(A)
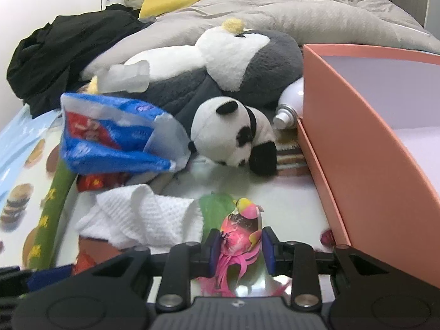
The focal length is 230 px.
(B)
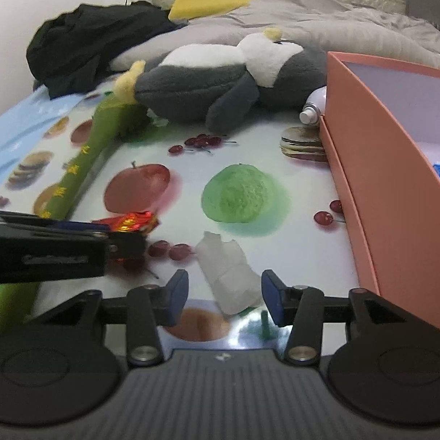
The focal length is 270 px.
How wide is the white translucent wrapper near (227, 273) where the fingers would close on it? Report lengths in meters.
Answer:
0.035 meters
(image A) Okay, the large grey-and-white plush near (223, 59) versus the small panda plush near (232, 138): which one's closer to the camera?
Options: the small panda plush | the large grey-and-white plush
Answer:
the small panda plush
